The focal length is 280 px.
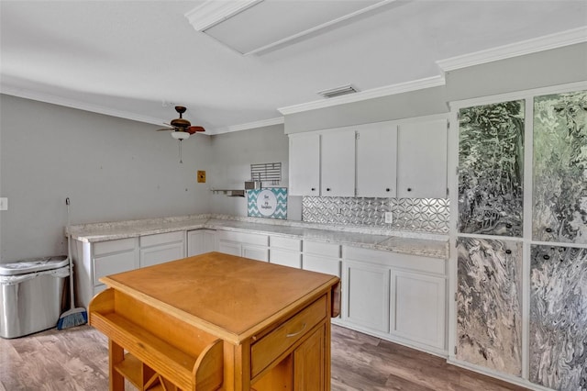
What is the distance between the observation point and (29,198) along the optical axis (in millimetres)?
3037

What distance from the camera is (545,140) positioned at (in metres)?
1.93

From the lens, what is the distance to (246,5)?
1.48 m

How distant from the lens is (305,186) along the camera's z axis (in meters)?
3.50

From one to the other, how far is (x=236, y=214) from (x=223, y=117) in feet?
5.03

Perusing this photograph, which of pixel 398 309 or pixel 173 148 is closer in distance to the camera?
pixel 398 309

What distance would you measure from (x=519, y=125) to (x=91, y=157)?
4.39 m

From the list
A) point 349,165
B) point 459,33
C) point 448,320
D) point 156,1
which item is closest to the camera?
point 156,1

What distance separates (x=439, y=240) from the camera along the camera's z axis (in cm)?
279

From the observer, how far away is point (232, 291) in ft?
4.46

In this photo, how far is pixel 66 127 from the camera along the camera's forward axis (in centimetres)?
329

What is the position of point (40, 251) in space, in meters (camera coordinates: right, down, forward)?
(-2.82, 0.63, 3.13)

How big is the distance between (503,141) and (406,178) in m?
0.86

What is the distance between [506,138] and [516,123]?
0.37ft

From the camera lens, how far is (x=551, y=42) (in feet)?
6.13

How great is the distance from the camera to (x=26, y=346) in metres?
2.51

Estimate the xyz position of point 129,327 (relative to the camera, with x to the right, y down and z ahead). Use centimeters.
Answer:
(-79, 64, 136)

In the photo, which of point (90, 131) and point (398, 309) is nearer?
point (398, 309)

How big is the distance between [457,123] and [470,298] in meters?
1.37

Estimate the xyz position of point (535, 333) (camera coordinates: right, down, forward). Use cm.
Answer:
(169, 97, 196)

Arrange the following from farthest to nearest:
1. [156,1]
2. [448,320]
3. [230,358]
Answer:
[448,320], [156,1], [230,358]

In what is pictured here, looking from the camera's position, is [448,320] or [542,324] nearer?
[542,324]

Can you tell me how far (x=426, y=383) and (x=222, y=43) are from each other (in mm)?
2793
